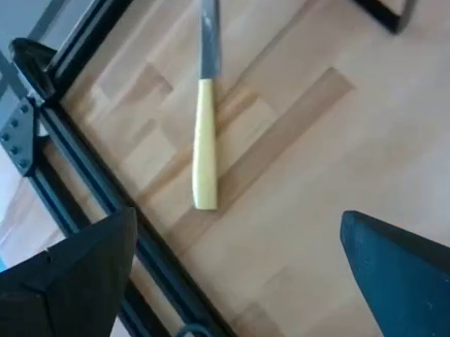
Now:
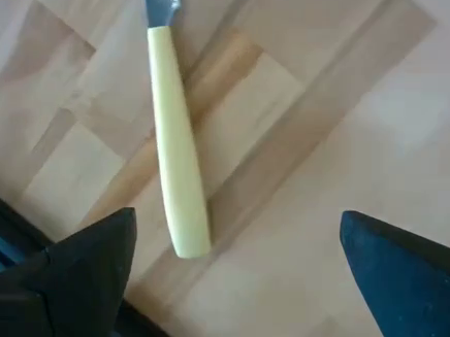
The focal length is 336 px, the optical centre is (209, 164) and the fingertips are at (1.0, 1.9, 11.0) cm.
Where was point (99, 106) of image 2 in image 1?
[169, 119]
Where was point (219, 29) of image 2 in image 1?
[237, 82]
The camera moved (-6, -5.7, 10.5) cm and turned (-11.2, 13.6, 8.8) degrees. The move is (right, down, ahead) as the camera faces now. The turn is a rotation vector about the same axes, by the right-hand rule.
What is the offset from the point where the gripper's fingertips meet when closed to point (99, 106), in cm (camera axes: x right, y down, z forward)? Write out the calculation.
In image 1: (169, 119)
Lens distortion: small
Without the rotation = (169, 119) rotated by (11.2, -13.6, -8.8) degrees = (67, 58)
Disparity in y = 58 − 106 = -48 px
Pixels from centre = 58 − 164 = -106 px
Depth = (focal length × move down − pixels from centre × move ahead) / disparity = (336 × (-5.7) − (-106) × 10.5) / (-48) = (-1915.2 − (-1113)) / (-48) = -802.2 / (-48) = 16.7 cm
Right of the camera = (x − centre x) × depth / focal length = (99 − 209) × 16.7 / 336 = -5.5 cm
Down from the camera = (y − centre y) × depth / focal length = (106 − 164) × 16.7 / 336 = -2.9 cm
From the fingertips = (right, down, depth) − fingertips = (-5.5, -2.9, 16.7) − (1.0, 1.9, 11.0) = (-6.5, -4.8, 5.7) cm
Would closing now pinch that exact spot? no
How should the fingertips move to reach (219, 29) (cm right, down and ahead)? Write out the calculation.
In image 1: (237, 82)
Lens distortion: small
Without the rotation = (237, 82) rotated by (11.2, -13.6, -8.8) degrees = (136, 9)
Disparity in x = 136 − 219 = -83 px
Pixels from centre = 136 − 209 = -73 px
Depth = (focal length × move right − pixels from centre × move ahead) / disparity = (336 × (-6) − (-73) × 10.5) / (-83) = (-2016 − (-766.5)) / (-83) = -1249.5 / (-83) = 15.1 cm
Right of the camera = (x − centre x) × depth / focal length = (219 − 209) × 15.1 / 336 = 0.4 cm
Down from the camera = (y − centre y) × depth / focal length = (29 − 164) × 15.1 / 336 = -6.1 cm
From the fingertips = (right, down, depth) − fingertips = (0.4, -6.1, 15.1) − (1.0, 1.9, 11.0) = (-0.6, -8.0, 4.1) cm
Would closing now pinch that exact spot? no
